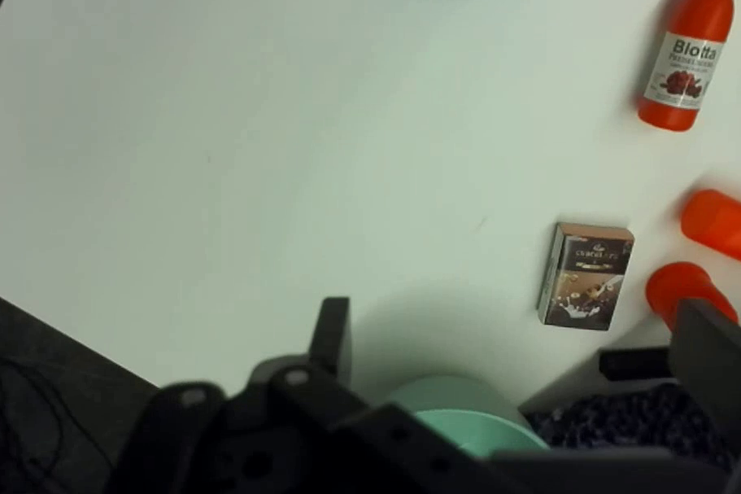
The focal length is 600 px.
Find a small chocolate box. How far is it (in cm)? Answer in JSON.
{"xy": [590, 250], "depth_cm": 40.7}
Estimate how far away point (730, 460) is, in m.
0.38
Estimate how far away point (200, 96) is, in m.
0.39
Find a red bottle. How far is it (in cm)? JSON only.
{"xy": [699, 28], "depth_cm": 33.2}
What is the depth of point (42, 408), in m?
1.55
